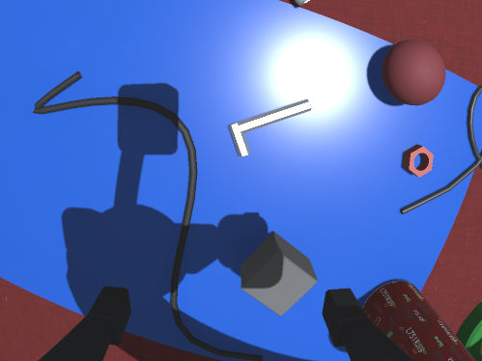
wrist camera vertical offset from the gripper's centerline to the hex key
Report lengths in cm.
Nudge it 5.3 cm up.
wrist camera vertical offset from the gripper's centerline to the can
Report lengths in cm.
Nudge it 6.8 cm down.
wrist camera vertical offset from the gripper's centerline to the nut
Report lengths in cm.
Nudge it 2.5 cm up.
wrist camera vertical offset from the gripper's centerline to the ball
Report lengths in cm.
Nudge it 8.7 cm up.
wrist camera vertical offset from the gripper's centerline to the surface at 205,4
Report lengths in cm.
Nudge it 13.0 cm up.
